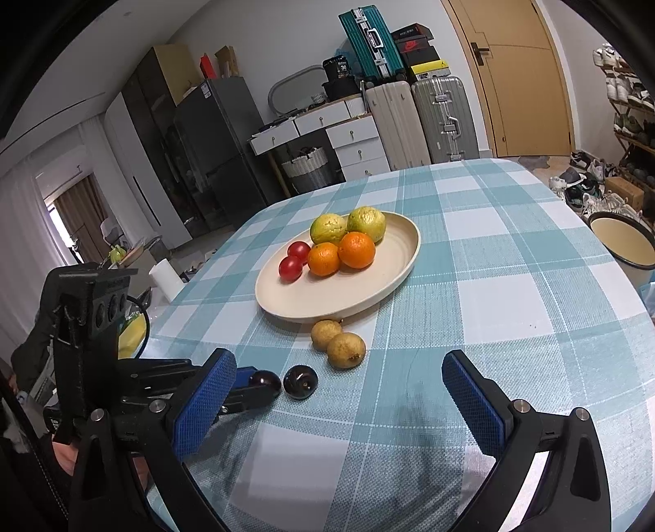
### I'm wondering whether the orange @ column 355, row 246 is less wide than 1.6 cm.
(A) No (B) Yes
A

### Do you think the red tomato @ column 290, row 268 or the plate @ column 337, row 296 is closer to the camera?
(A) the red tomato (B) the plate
B

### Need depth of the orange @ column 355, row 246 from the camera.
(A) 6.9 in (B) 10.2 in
B

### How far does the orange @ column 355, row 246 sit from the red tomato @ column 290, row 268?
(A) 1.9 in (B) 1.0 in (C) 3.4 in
C

